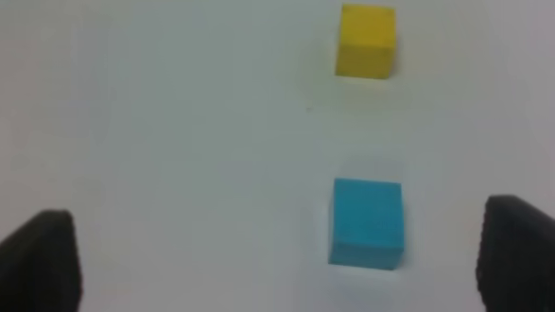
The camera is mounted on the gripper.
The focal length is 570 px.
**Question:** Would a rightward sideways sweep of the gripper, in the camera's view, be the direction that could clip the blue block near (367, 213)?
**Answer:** Yes.

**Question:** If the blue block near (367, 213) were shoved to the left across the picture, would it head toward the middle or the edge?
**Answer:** The middle.

